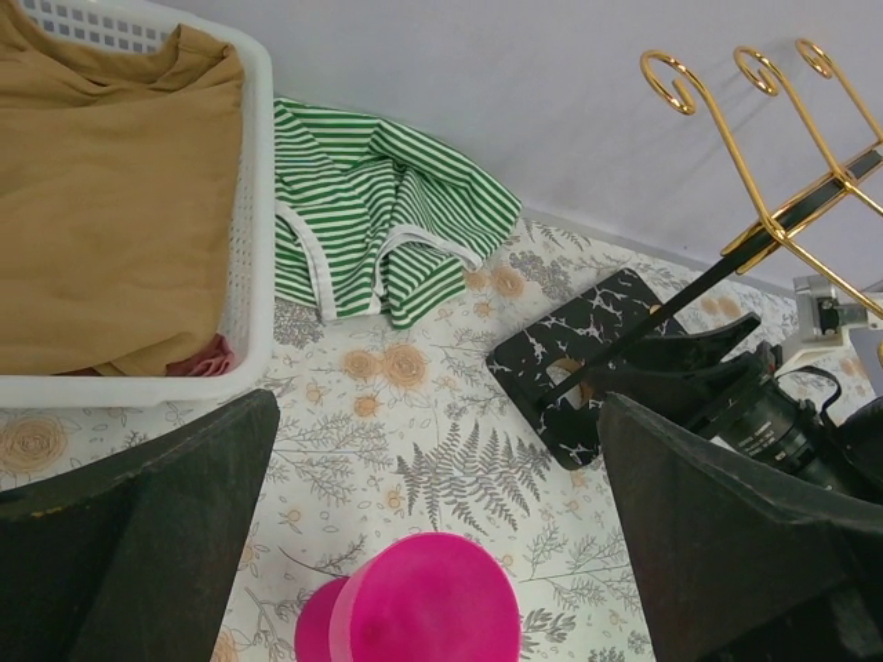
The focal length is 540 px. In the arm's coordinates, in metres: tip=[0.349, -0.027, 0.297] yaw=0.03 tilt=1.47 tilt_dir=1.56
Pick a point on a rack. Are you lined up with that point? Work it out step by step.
Rack: pixel (774, 231)
Spot straight below the gripper: (276, 573)
Gap right in the picture ≈ 0.187 m
Gap up in the picture ≈ 0.130 m
Picture right, in the arm's axes = (cos(yaw), sin(yaw)) = (cos(0.03), sin(0.03)) = (1.000, 0.030)
Picture up, in the arm's axes = (-sin(yaw), cos(yaw)) = (-0.030, 1.000)
Move = gap right · picture right + gap up · picture up = 0.187 · (1.000, 0.030) + 0.130 · (-0.030, 1.000) = (0.183, 0.136) m
New position = tip + move = (0.349, -0.027) + (0.183, 0.136) = (0.532, 0.109) m
Distance to move = √(0.183² + 0.136²) = 0.228 m
Lined up (within 0.02 m)? 0.228 ≥ 0.02, so no
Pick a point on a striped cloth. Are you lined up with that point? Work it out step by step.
Striped cloth: pixel (384, 213)
Spot straight below the gripper: (276, 573)
Gap right in the picture ≈ 0.044 m
Gap up in the picture ≈ 0.330 m
Picture right, in the arm's axes = (cos(yaw), sin(yaw)) = (cos(0.03), sin(0.03)) = (1.000, 0.030)
Picture up, in the arm's axes = (-sin(yaw), cos(yaw)) = (-0.030, 1.000)
Move = gap right · picture right + gap up · picture up = 0.044 · (1.000, 0.030) + 0.330 · (-0.030, 1.000) = (0.034, 0.331) m
New position = tip + move = (0.349, -0.027) + (0.034, 0.331) = (0.383, 0.304) m
Distance to move = √(0.034² + 0.331²) = 0.333 m
Lined up (within 0.02 m)? 0.333 ≥ 0.02, so no
